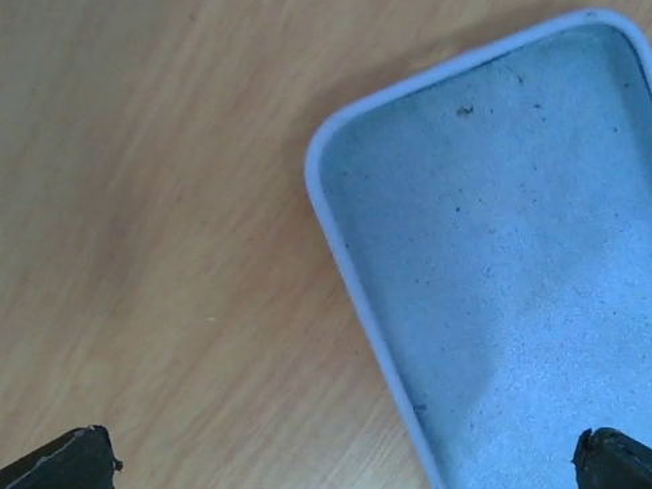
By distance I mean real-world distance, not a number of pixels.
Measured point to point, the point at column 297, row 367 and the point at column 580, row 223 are 3 inches apart.
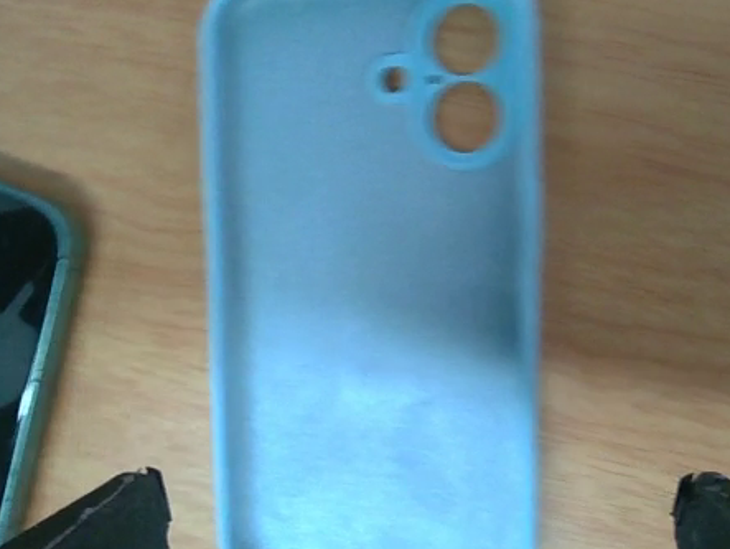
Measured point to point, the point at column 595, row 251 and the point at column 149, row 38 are 5 inches apart.
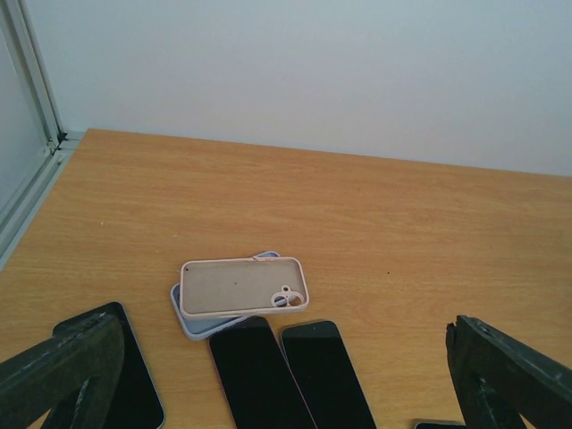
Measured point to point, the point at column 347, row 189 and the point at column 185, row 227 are 12 inches apart.
